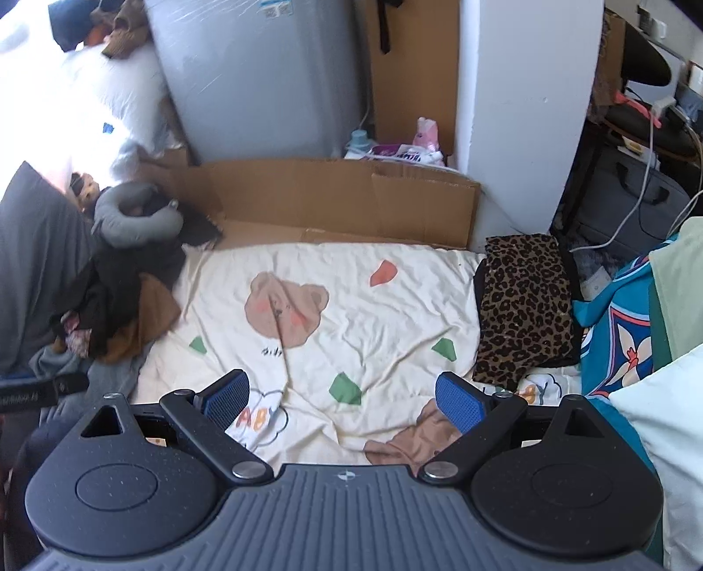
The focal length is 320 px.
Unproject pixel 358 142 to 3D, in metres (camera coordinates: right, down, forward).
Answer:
(0.029, -0.415, 0.809)

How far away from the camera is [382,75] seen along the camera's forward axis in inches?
32.15

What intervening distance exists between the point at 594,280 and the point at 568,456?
3.130 ft

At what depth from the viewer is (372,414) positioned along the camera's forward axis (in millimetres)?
601

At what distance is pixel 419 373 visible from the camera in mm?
643

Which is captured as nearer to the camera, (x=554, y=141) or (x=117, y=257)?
(x=554, y=141)

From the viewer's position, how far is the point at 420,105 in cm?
87.1

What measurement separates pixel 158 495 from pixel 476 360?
0.68m

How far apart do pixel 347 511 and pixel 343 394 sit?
61.2 centimetres

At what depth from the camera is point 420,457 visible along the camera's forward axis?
0.53 metres

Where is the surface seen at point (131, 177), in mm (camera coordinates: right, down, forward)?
(-734, -404, 867)

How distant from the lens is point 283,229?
97.7 centimetres

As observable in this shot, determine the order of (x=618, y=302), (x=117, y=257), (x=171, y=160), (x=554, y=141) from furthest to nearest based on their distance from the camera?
(x=171, y=160), (x=117, y=257), (x=554, y=141), (x=618, y=302)

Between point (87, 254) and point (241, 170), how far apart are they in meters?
0.54

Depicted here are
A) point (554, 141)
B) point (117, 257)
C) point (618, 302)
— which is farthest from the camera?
point (117, 257)

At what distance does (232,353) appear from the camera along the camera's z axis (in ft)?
2.35

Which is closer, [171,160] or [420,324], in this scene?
[420,324]

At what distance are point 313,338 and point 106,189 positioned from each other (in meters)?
0.86

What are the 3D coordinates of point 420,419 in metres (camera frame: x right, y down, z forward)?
(0.139, 0.235, 0.578)

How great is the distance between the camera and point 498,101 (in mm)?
518

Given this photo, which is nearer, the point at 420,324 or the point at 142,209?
the point at 420,324

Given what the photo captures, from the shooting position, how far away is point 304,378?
664 mm

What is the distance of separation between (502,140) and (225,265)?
0.78 metres
